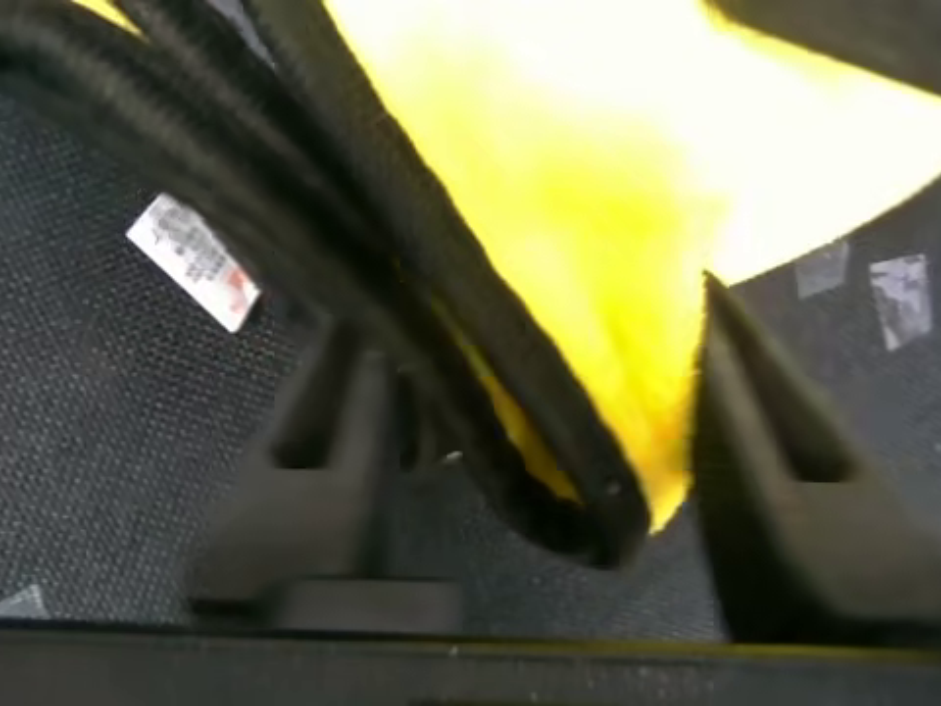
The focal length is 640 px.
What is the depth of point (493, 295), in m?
0.085
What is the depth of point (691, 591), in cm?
16.9
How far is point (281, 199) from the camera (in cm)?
9.4
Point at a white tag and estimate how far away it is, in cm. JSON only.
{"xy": [193, 255], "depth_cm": 11.0}
